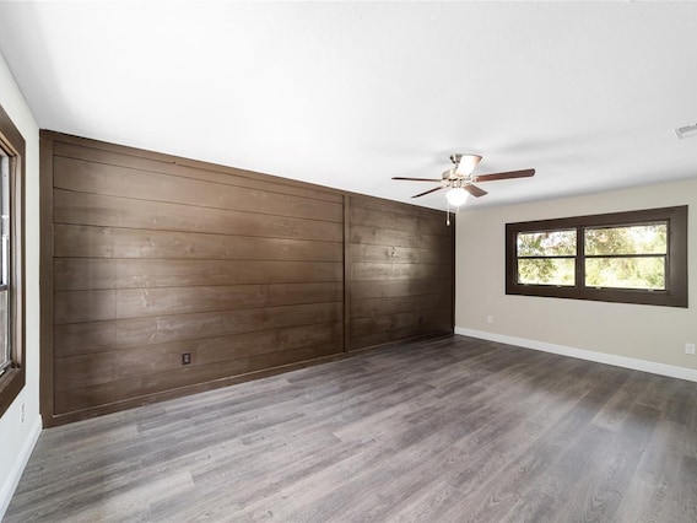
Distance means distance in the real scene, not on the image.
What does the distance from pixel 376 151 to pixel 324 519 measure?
8.86ft

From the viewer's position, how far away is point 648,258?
3.91 metres

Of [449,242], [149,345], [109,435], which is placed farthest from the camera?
[449,242]

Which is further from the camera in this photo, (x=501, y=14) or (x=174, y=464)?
(x=174, y=464)

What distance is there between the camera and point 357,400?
3.00 m

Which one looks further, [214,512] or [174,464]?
[174,464]

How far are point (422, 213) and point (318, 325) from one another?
2.75 m

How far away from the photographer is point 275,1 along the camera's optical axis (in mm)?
1283

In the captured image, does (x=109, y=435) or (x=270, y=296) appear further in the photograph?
(x=270, y=296)

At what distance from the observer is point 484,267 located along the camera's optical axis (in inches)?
218

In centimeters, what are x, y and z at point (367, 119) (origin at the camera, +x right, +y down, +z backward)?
(14, -103, -227)

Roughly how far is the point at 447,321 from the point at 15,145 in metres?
5.81

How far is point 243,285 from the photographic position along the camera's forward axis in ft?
11.2

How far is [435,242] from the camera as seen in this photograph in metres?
5.65

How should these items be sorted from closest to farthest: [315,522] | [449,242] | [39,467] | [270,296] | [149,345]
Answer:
[315,522] → [39,467] → [149,345] → [270,296] → [449,242]

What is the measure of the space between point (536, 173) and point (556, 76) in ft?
6.42

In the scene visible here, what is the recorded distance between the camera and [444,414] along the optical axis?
2.74 m

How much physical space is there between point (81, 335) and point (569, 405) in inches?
171

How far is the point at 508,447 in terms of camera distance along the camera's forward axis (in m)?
2.24

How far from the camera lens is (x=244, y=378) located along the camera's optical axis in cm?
340

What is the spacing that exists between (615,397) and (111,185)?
16.9 ft

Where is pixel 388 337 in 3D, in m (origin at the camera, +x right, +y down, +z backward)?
(0.63, 1.19, -4.91)

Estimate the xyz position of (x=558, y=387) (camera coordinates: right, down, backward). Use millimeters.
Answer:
(2280, 1362, -3347)
